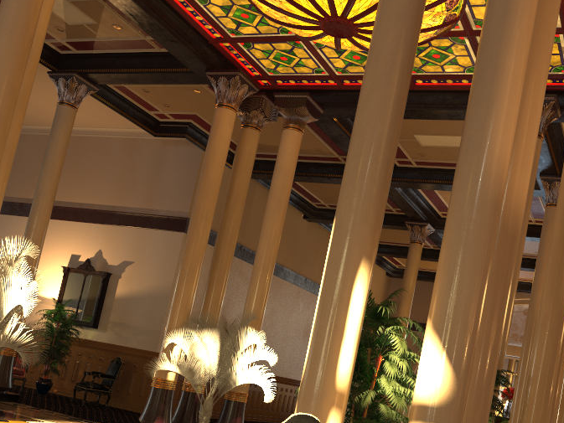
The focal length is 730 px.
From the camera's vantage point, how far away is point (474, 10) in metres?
9.36

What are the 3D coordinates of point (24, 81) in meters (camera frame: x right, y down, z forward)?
(-2.83, -1.39, 8.51)

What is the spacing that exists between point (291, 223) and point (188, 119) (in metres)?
5.69

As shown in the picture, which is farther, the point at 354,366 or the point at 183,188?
the point at 183,188

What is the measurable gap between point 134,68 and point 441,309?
971 centimetres

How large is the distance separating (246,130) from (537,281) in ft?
19.6

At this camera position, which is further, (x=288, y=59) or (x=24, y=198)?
(x=24, y=198)

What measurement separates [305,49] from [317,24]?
2.10 m

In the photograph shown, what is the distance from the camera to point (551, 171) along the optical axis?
13298mm

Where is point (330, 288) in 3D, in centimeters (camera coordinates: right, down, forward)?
(35, 53, 502)

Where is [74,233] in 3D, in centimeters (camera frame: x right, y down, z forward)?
(-487, 55, 1771)

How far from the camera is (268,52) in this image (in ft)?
38.8

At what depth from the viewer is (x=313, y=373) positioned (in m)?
4.89

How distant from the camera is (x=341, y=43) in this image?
985cm

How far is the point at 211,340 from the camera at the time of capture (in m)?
11.4

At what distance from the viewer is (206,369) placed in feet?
36.8

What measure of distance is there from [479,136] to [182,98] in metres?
10.5

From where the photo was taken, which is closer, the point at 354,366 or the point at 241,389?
the point at 354,366

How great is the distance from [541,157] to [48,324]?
10.6m

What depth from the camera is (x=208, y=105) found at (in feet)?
48.6

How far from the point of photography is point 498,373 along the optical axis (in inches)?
363

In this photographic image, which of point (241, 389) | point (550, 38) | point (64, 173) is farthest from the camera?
point (64, 173)

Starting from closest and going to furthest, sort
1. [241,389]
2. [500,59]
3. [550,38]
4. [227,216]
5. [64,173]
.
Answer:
[500,59] → [550,38] → [241,389] → [227,216] → [64,173]
